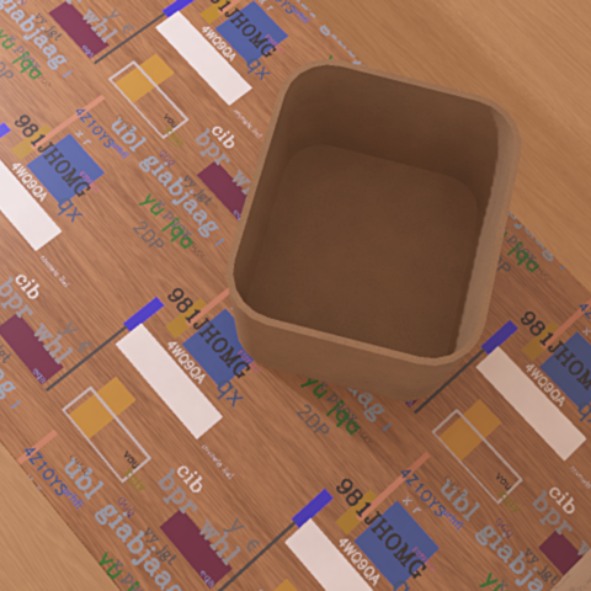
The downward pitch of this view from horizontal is 73 deg.
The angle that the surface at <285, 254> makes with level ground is 0 deg.
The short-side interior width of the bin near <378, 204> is 25.6 centimetres.
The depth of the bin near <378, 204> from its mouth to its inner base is 19.7 centimetres.
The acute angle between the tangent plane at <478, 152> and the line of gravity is 0 deg.
